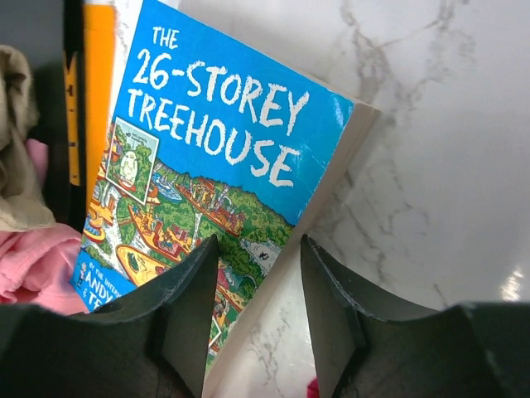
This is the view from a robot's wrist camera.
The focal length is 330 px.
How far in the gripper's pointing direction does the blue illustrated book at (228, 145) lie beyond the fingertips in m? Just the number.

0.029

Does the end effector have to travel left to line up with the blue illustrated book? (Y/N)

Y

